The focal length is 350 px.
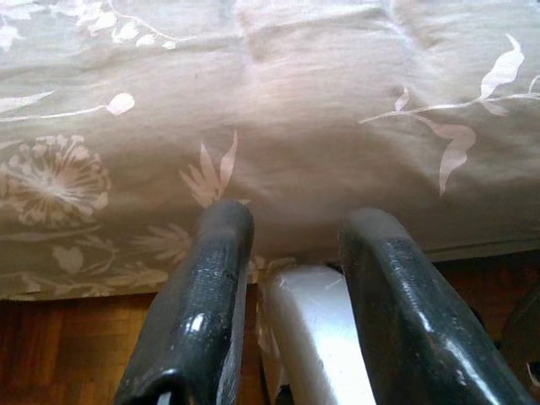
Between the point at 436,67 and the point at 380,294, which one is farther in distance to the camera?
the point at 436,67

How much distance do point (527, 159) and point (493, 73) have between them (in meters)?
0.072

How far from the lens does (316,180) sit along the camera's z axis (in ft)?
0.867

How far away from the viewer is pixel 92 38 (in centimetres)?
29.2

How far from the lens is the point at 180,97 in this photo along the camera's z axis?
0.874 ft

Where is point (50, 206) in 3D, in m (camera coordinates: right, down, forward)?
(-0.173, 0.002, 0.267)

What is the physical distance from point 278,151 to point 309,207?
53mm

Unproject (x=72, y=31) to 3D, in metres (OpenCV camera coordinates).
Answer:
(-0.172, -0.151, 0.295)

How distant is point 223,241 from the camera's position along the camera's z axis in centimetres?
7.3

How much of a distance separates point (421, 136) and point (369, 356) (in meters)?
0.219

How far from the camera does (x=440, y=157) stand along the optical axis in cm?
26.0

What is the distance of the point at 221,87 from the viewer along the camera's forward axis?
26.9 centimetres

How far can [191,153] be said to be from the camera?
259 millimetres

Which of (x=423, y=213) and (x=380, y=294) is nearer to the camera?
(x=380, y=294)

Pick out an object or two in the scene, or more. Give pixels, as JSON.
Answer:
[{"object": "dark wooden floor", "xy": [59, 355]}]

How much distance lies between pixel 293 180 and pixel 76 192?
169 millimetres

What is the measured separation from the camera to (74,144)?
0.261 metres
